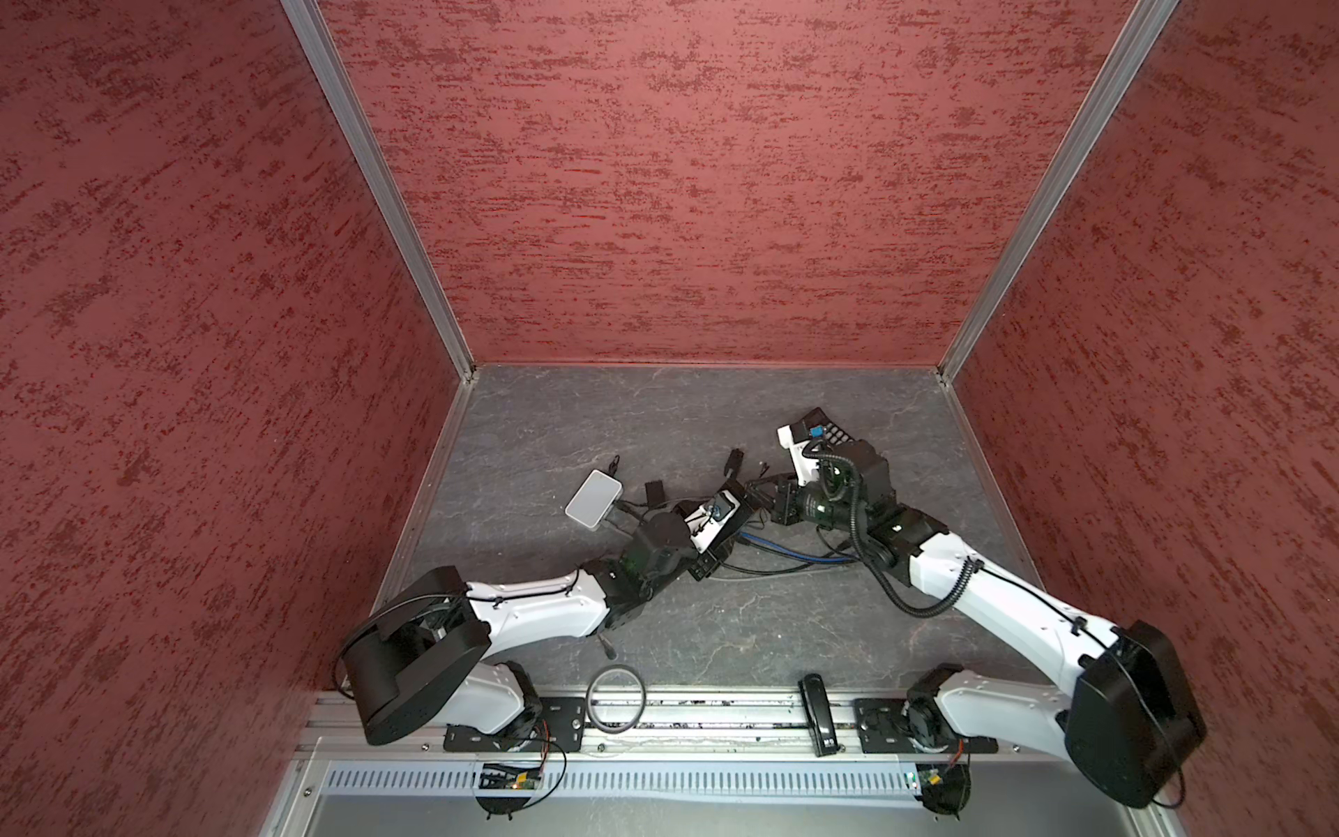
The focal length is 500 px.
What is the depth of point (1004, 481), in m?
1.07
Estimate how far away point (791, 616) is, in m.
0.86
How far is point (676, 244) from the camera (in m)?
1.01
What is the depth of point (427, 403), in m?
1.10
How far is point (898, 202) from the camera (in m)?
0.95
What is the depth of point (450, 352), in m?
1.20
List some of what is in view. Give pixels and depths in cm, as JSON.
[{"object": "black ethernet cable", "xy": [623, 503], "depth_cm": 98.0}, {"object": "blue ethernet cable", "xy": [761, 541], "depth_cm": 94.7}, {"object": "black power adapter with cord", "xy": [654, 490], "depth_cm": 100.7}]
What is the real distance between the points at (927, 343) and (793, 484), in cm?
73.2
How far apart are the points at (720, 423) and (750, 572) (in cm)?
35.2
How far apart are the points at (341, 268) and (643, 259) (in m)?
0.53
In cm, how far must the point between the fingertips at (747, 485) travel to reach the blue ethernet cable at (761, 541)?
20.0
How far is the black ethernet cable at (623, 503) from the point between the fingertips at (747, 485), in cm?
29.2
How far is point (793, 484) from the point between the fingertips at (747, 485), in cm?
10.7
